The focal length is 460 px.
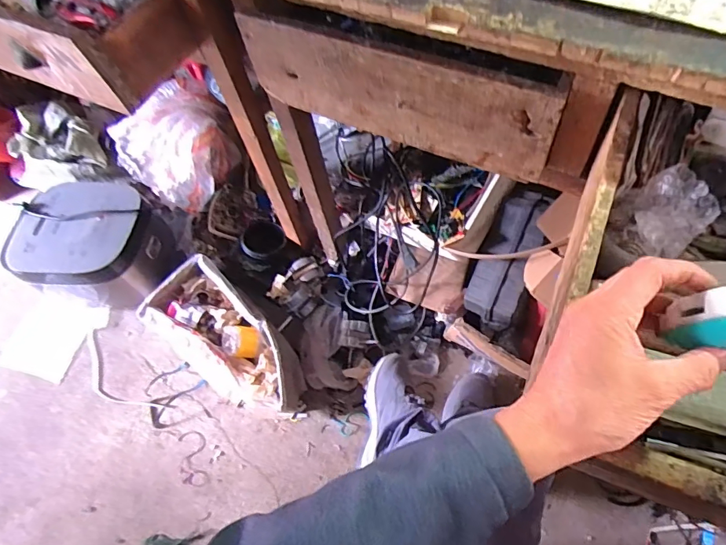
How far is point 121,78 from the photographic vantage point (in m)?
0.607

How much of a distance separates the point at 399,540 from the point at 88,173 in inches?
50.23

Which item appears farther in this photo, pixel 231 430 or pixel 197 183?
pixel 197 183

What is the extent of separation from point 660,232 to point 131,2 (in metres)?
0.691

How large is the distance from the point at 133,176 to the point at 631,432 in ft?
3.970

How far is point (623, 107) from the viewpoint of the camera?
1.390 ft

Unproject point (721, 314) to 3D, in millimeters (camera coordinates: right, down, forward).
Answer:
(213, 24, 265)

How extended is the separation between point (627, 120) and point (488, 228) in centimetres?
45.7

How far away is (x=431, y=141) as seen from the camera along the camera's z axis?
0.557 meters

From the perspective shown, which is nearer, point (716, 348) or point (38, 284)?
point (716, 348)

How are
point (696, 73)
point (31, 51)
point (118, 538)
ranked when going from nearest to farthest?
point (696, 73)
point (31, 51)
point (118, 538)

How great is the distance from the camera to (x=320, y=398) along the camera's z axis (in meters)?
1.053

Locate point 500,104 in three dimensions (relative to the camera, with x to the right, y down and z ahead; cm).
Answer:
(14.3, -17.5, 46.1)

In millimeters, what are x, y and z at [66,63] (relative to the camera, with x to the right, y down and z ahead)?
(-404, -286, 626)

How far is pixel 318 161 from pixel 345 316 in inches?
14.76

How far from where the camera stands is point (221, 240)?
47.11 inches

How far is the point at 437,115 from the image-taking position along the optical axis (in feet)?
1.694

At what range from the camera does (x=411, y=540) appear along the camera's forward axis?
10.78 inches

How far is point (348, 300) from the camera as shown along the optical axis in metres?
1.061

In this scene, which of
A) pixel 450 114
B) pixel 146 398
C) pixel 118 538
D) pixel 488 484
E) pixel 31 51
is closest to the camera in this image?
pixel 488 484

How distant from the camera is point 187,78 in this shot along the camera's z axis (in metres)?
1.241

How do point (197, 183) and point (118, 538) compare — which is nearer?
point (118, 538)

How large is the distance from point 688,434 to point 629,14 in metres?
0.362
